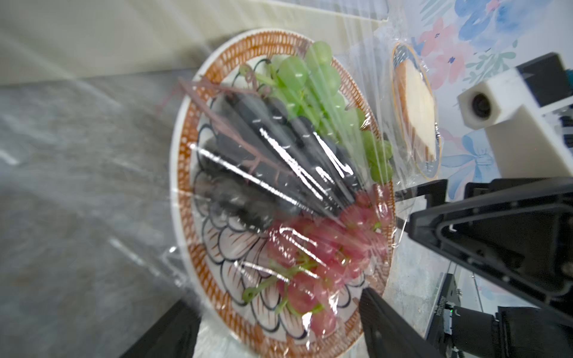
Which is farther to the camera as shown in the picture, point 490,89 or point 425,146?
point 425,146

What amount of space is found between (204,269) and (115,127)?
79 mm

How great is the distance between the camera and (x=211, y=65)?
92 millimetres

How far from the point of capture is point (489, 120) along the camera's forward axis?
6.01 inches

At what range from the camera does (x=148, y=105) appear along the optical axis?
10.9 cm

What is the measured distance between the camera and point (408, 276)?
0.958 ft

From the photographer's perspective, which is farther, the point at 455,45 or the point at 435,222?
the point at 455,45

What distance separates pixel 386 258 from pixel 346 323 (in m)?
0.06

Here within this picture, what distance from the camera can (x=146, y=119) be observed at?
108 mm

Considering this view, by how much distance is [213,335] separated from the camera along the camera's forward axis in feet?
0.38

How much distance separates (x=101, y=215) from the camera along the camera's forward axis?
0.09m

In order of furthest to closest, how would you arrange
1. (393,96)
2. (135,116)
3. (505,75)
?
(393,96) → (505,75) → (135,116)

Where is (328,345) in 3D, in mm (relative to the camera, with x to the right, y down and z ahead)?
(27, 91, 119)

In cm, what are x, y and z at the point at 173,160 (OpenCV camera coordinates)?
(-4.3, -0.8, 7.9)

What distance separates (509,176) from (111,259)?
267 mm

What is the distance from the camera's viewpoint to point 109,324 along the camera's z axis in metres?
0.09

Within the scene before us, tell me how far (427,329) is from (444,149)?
436 mm
